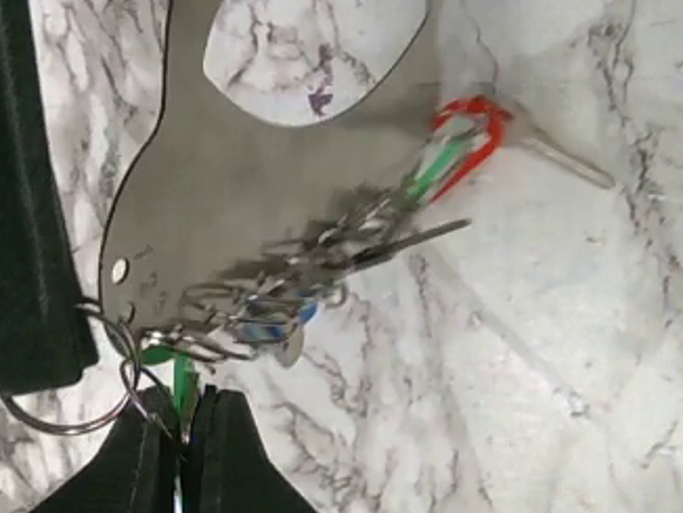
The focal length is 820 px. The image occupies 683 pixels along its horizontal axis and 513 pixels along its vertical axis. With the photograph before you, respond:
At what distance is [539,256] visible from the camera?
29.1 cm

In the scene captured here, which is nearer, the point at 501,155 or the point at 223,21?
the point at 501,155

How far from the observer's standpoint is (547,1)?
10.89 inches

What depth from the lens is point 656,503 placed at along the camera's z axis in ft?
0.962

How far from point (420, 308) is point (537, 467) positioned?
7.1 centimetres

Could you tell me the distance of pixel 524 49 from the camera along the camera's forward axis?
281 millimetres

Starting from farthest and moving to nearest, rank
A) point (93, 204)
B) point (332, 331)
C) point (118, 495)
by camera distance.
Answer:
point (93, 204) > point (332, 331) > point (118, 495)

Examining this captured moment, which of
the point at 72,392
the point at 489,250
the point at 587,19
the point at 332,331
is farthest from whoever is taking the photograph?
the point at 72,392

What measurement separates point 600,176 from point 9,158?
0.221 metres

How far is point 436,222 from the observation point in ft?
0.989

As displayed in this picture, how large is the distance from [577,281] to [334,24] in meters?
0.123

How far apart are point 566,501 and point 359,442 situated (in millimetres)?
79

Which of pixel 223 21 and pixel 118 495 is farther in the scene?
pixel 223 21

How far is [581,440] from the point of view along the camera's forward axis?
0.977 ft

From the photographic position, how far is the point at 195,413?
12.9cm

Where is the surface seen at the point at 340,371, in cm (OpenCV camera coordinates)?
(-0.1, 4.5, 32.4)

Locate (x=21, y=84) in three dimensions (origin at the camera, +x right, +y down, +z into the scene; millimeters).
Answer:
(-37, -20, 93)

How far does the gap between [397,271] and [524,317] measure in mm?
48

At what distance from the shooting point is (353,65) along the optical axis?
11.84 inches

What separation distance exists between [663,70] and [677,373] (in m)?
0.098

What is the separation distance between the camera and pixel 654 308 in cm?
28.2

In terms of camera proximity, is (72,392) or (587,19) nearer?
(587,19)

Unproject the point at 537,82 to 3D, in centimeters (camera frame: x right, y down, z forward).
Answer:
(6.3, -5.6, 28.2)
